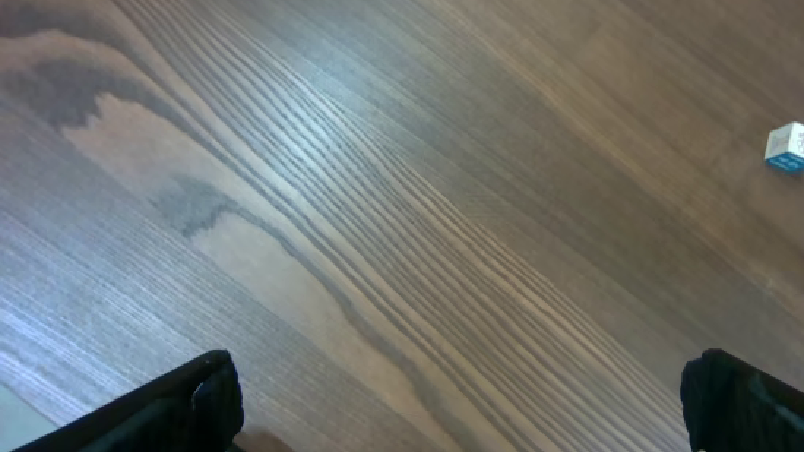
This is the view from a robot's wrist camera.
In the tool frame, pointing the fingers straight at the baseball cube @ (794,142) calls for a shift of 28.7 cm to the right and 5.9 cm down.
